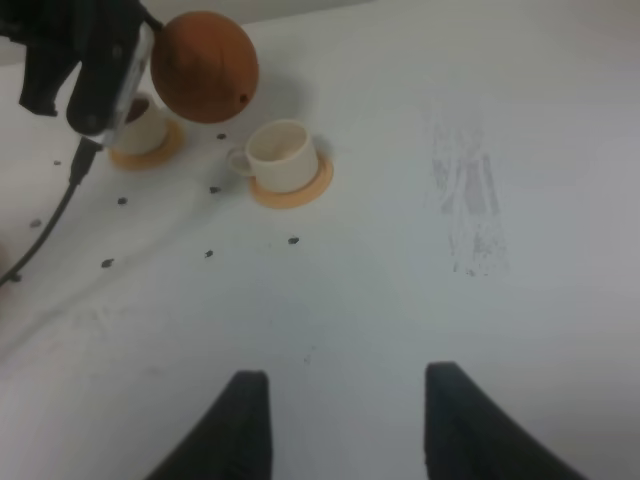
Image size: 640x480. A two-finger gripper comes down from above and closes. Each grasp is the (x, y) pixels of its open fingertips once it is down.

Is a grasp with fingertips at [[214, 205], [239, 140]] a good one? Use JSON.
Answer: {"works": false, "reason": "slips"}

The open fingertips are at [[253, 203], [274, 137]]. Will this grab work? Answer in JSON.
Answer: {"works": true}

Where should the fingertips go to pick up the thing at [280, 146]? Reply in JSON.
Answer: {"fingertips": [[228, 175], [326, 158]]}

